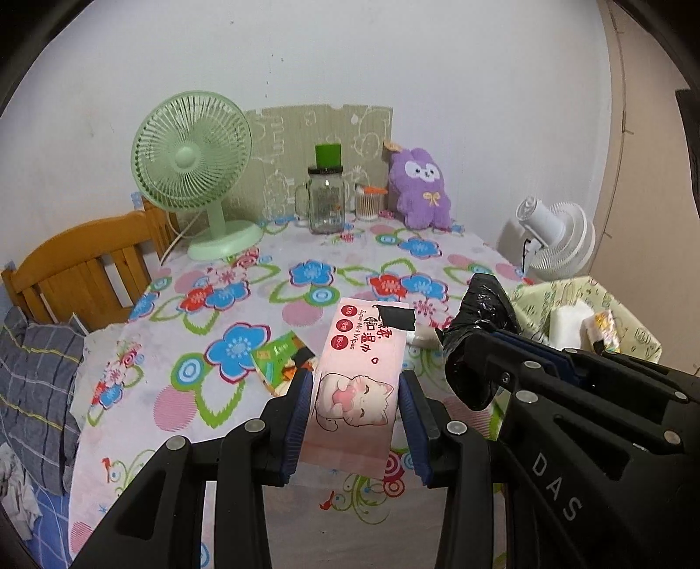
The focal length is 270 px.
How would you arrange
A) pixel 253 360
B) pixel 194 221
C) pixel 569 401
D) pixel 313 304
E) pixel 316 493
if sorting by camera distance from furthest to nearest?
1. pixel 194 221
2. pixel 313 304
3. pixel 253 360
4. pixel 316 493
5. pixel 569 401

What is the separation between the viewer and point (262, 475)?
0.209ft

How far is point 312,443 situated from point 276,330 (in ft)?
0.769

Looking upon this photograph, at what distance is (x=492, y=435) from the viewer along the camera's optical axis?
211 millimetres

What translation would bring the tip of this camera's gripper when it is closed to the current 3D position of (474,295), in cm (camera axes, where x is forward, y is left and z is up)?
(4.8, -8.7, 4.2)

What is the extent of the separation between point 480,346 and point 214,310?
1.160 ft

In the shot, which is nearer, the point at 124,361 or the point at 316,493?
the point at 316,493

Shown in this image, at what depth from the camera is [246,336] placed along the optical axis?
1.036 feet

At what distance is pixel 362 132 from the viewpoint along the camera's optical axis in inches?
22.26

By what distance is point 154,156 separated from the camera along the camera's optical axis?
11.67 inches

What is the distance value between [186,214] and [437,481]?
0.740m

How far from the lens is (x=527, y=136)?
2.044 feet

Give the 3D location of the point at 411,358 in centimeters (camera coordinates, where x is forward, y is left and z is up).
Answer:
(29.2, -6.6, -5.9)

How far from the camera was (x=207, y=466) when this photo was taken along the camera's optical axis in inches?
2.45

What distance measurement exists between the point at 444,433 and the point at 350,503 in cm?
15.3

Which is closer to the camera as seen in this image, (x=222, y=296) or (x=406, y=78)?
(x=222, y=296)

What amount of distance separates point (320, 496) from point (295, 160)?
65.3 centimetres

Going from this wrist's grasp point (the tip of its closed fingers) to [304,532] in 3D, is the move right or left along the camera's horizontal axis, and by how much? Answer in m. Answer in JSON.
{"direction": "left", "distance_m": 0.036}

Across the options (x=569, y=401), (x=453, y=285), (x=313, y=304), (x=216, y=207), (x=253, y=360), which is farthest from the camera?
(x=216, y=207)

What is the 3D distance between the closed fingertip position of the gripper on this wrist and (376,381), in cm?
1.5

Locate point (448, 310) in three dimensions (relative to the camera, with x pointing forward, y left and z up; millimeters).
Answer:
(360, -133, -6)

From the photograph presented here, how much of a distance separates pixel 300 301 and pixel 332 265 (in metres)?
0.110

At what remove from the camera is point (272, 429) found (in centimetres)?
7.8

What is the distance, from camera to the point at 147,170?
1.014 ft

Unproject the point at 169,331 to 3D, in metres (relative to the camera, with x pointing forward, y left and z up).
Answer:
(0.315, 0.258, -0.037)

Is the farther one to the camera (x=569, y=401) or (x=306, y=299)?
(x=306, y=299)

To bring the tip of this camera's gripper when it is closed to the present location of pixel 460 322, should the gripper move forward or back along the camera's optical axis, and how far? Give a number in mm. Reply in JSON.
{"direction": "forward", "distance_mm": 41}
